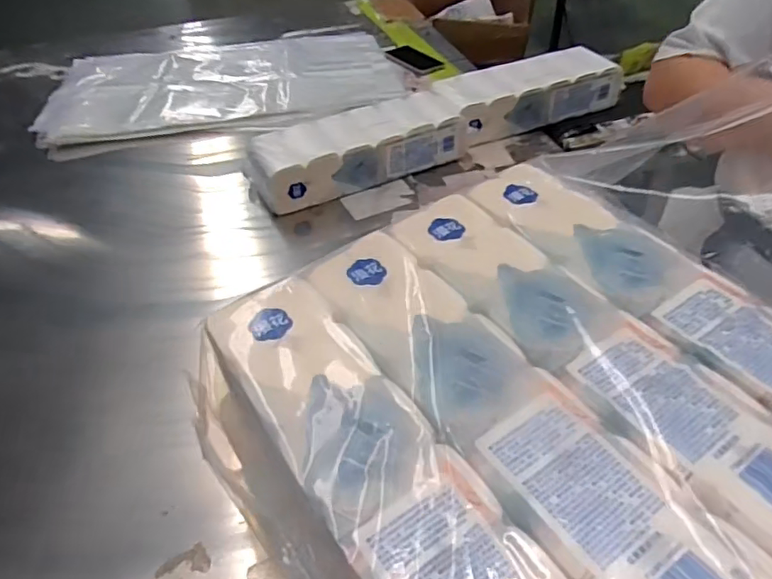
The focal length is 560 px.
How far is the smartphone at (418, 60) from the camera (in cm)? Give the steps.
Edges: (390, 49), (436, 71)
Real span across the line of sight ≈ 12.9 cm
Apparent span = √((436 − 390)² + (71 − 49)²) = 51 px
Depth = focal length × real span ÷ apparent span = 560 × 12.9 ÷ 51 = 141.6 cm
